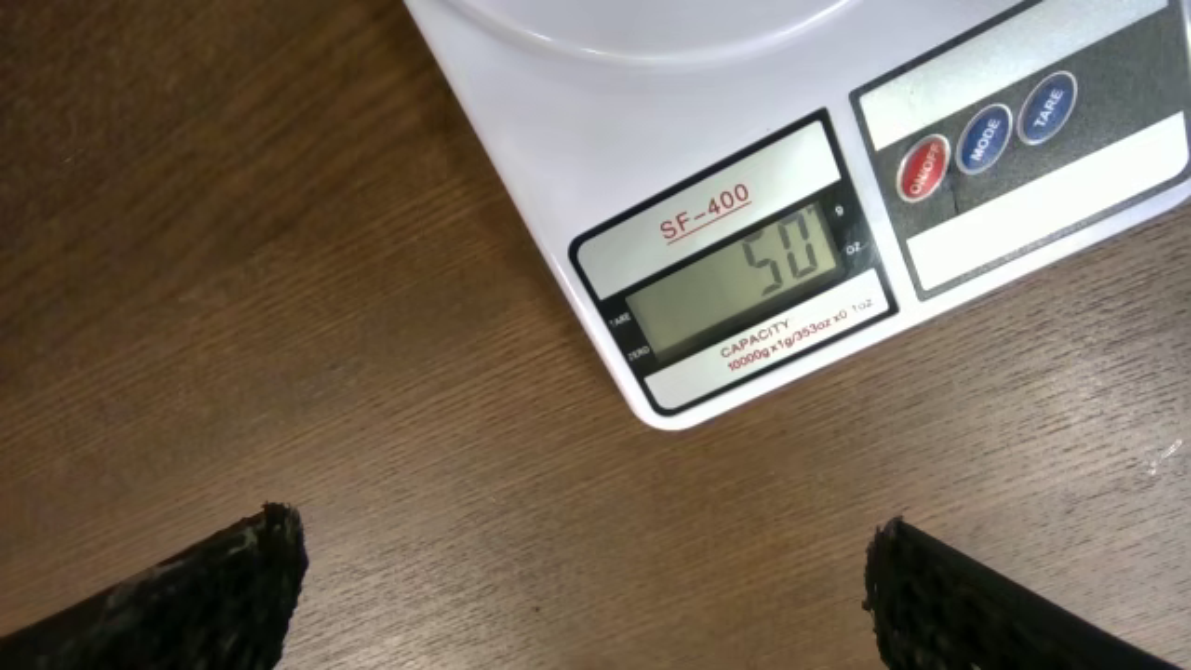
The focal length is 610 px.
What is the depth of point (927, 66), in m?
0.134
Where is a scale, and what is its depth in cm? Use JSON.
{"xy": [795, 168], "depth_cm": 14.2}
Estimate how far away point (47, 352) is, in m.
0.189
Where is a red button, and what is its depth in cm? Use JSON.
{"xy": [927, 157], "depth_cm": 14.1}
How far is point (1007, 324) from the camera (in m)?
0.170
